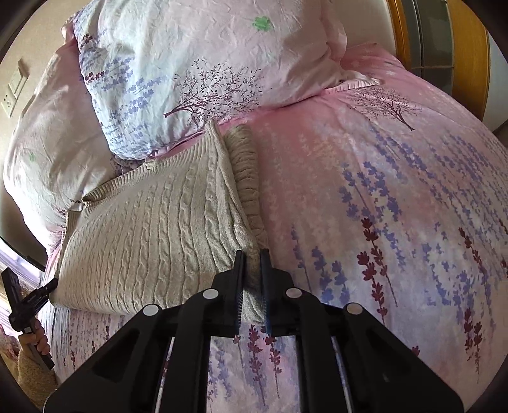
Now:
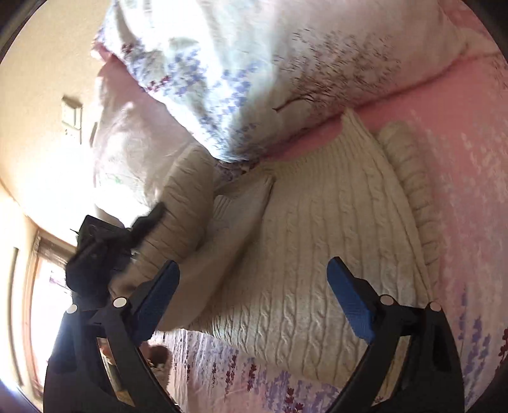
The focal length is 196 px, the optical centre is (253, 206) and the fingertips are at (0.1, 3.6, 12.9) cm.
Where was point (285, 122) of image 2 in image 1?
[170, 126]
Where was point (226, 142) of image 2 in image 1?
[124, 137]
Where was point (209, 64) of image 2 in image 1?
[133, 71]
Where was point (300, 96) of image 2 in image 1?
[183, 107]
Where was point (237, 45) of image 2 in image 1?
[156, 62]
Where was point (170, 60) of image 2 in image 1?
[110, 60]
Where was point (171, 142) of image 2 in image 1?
[84, 131]
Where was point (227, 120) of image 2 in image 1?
[129, 118]
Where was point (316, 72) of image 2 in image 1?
[199, 91]
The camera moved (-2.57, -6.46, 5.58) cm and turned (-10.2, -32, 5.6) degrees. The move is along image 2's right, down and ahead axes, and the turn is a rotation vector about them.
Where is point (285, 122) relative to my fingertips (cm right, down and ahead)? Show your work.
Same point in image 1: (170, 126)
Lens distortion: too large to triangulate
Estimated depth ~ 20.3 cm
Right of the camera ~ 3.6 cm
Down from the camera ~ -9.5 cm
Offset = (right, down, depth) - fingertips = (3.6, -9.5, 20.3) - (0.1, 3.6, 12.9) = (3.5, -13.1, 7.4) cm
Between the fingers? no
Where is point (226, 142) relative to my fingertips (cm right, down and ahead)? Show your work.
Same point in image 1: (124, 137)
Lens distortion: too large to triangulate
Estimated depth ~ 25.1 cm
Right of the camera ~ -3.6 cm
Down from the camera ~ -8.6 cm
Offset = (right, down, depth) - fingertips = (-3.6, -8.6, 25.1) - (0.1, 3.6, 12.9) = (-3.7, -12.2, 12.2) cm
Between the fingers? no
